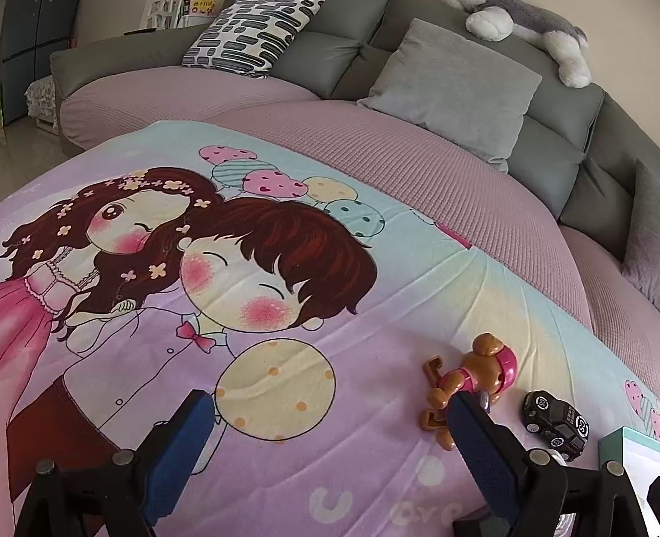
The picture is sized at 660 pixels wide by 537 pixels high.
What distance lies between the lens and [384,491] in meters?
0.12

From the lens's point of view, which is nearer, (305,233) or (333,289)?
(333,289)

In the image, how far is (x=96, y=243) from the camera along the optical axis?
18.6cm

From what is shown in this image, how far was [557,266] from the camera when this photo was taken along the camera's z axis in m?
0.39

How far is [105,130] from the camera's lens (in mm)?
559

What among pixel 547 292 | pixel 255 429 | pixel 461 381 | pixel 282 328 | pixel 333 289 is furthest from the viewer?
pixel 547 292

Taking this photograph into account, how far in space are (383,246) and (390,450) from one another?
0.17 metres

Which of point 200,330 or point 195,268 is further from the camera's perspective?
point 195,268

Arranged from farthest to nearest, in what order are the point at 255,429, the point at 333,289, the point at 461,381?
the point at 333,289, the point at 461,381, the point at 255,429

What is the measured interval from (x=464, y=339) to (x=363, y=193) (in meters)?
0.19

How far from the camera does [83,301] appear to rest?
0.15 m

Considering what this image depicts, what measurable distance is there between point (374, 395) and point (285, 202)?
7.17 inches

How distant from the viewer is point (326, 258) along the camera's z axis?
0.23 metres

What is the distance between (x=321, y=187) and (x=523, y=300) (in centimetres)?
23.9

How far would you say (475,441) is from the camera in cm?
8.0

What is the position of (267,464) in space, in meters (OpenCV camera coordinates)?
(-0.030, 0.092, 0.123)

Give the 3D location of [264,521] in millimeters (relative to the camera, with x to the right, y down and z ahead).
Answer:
(-30, 111, 101)

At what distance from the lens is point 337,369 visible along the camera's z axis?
0.17m

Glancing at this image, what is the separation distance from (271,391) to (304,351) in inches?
1.24

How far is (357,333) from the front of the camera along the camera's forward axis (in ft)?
0.62

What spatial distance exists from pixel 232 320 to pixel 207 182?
0.15m

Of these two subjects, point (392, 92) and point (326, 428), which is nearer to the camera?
point (326, 428)

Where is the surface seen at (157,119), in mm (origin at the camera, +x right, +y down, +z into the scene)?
(-350, -320, 510)
